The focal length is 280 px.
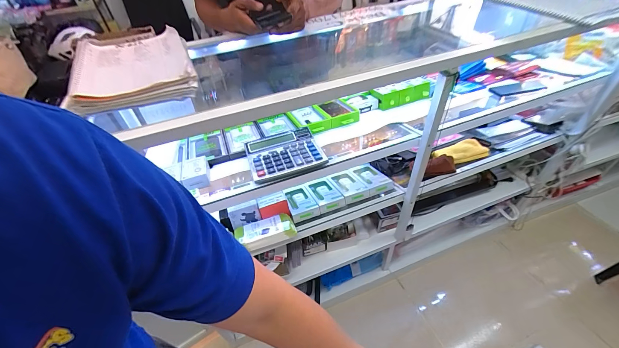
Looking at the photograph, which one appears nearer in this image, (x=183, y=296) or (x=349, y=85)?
(x=183, y=296)

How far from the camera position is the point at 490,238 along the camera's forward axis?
5.146 ft

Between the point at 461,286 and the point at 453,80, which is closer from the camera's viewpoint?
the point at 453,80

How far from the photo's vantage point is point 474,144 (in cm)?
109.5

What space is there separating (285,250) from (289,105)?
56.6 centimetres

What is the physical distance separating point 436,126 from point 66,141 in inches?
28.04

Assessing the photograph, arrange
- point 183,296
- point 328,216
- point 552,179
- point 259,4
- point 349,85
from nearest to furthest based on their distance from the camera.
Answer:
point 183,296, point 349,85, point 259,4, point 328,216, point 552,179

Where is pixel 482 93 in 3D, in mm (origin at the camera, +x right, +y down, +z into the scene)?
(640, -297, 1028)

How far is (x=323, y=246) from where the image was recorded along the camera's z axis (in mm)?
1060

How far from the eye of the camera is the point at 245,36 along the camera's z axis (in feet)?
2.64

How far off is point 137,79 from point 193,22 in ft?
5.94

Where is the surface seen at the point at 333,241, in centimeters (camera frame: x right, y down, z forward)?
(9.2, 25.9, 105.9)

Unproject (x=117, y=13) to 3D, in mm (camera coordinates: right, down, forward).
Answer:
(-1431, -1192, 2079)

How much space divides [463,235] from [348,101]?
3.227ft

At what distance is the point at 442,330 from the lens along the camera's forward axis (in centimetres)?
119.6

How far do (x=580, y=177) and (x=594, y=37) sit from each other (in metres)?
0.91

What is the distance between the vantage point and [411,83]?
3.221ft

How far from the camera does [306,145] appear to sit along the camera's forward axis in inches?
29.64

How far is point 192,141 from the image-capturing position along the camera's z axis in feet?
3.01

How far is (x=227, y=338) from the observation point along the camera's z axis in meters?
1.13

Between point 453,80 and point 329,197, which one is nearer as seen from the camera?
point 453,80

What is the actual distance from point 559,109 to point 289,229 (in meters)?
1.34

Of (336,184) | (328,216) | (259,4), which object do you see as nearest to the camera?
(259,4)
